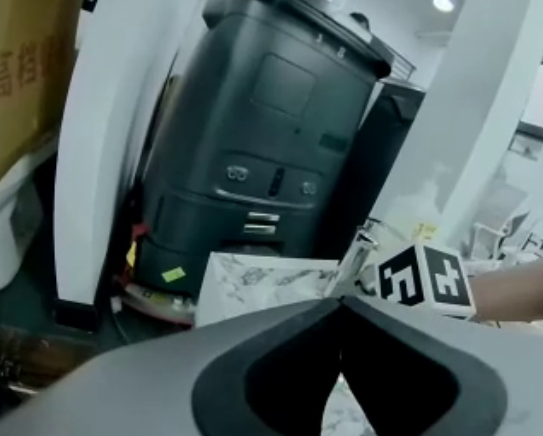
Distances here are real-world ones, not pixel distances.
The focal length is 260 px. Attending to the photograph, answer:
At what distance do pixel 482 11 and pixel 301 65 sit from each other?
23.75 inches

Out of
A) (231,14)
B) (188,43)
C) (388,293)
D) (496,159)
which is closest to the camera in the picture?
(388,293)

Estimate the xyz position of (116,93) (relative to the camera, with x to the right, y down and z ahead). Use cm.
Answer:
(-31.8, -22.7, 46.1)

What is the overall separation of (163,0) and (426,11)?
18.779 ft

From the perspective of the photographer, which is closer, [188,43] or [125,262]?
[125,262]

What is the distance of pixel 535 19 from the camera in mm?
331

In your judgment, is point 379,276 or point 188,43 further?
point 188,43

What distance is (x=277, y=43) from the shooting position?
52.5 cm

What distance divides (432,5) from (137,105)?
5.89m

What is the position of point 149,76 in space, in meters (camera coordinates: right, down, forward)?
(-0.432, -0.446, 0.779)

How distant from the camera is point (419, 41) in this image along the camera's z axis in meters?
3.87

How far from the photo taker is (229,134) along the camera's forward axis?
61.4cm

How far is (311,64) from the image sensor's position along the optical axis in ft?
1.88

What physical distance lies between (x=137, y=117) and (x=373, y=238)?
0.86m

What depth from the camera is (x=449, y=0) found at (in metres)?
2.92

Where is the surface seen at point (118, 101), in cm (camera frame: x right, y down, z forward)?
(-33.5, -22.6, 49.9)

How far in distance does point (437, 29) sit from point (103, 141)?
6.10 metres

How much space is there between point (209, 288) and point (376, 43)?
2.228 ft

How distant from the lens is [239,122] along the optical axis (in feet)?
1.99

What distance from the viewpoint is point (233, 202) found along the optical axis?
0.71m

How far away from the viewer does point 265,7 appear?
47.9 cm

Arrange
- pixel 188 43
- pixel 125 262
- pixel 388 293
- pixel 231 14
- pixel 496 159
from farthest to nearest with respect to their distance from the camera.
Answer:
pixel 188 43, pixel 125 262, pixel 496 159, pixel 231 14, pixel 388 293

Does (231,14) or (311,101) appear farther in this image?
(311,101)
